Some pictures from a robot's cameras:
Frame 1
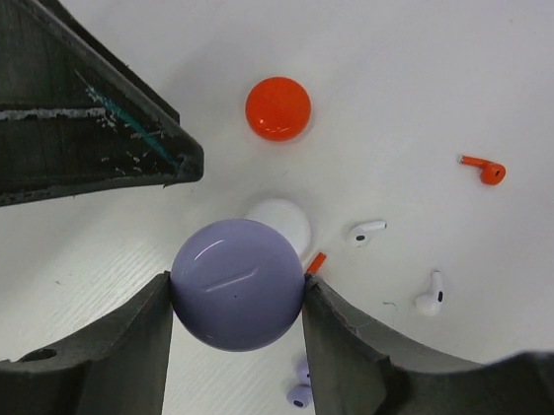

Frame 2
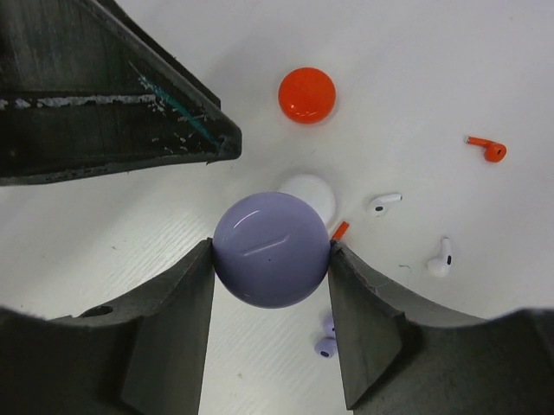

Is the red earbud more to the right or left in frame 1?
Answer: right
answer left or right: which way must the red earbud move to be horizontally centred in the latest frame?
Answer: left
